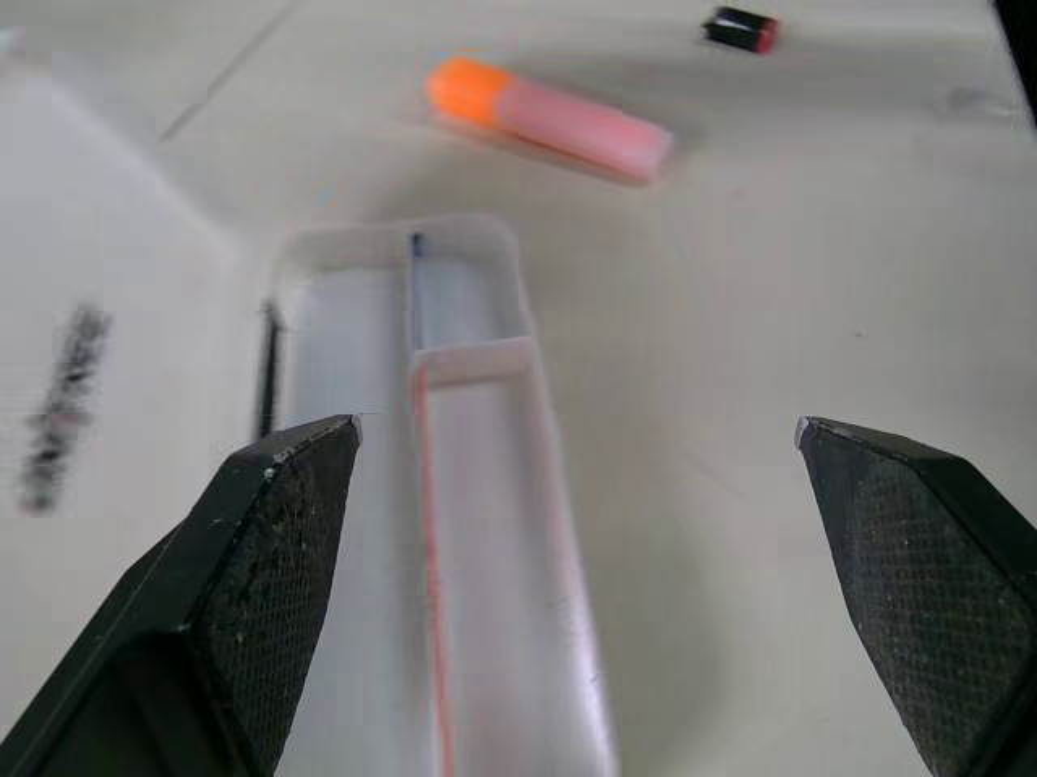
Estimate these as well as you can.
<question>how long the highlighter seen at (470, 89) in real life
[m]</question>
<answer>0.111</answer>
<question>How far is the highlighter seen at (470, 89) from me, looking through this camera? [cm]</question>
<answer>27.9</answer>
